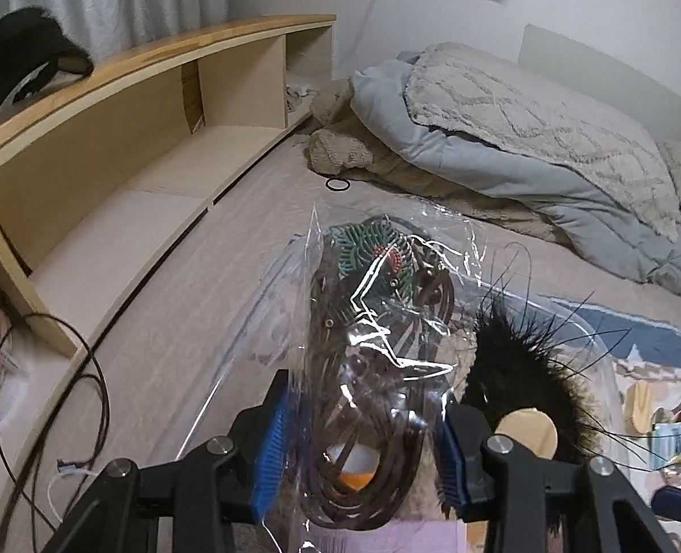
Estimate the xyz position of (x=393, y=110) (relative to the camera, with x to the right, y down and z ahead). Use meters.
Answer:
(0.094, -0.301, 0.580)

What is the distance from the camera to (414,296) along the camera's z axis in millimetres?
107

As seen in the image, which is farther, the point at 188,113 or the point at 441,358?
the point at 188,113

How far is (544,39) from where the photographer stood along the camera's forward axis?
70.0cm

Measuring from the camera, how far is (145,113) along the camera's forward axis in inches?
24.81

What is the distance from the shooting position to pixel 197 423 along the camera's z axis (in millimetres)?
329

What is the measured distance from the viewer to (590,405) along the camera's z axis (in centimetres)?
17.2

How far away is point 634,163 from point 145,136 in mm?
1064

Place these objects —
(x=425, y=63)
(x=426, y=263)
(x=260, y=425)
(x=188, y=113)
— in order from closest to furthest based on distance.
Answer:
(x=260, y=425) < (x=426, y=263) < (x=425, y=63) < (x=188, y=113)

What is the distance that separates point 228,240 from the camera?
0.54 m

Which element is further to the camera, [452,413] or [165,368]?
[165,368]

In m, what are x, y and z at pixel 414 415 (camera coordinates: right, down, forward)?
(0.020, 0.039, 0.091)

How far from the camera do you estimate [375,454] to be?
90 millimetres

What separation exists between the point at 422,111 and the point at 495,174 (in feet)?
0.59

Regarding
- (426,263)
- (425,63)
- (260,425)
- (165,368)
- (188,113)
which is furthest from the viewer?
(188,113)

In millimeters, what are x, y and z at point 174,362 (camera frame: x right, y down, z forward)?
(-202, 102, 382)

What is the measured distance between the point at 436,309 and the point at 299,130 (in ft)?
2.80

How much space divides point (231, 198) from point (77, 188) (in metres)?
0.32

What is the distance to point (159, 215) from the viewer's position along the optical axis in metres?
0.54

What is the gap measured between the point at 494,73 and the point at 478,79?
6.5cm

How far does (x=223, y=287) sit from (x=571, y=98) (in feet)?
2.75

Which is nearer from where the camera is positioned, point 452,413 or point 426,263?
point 452,413

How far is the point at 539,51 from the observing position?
2.397ft
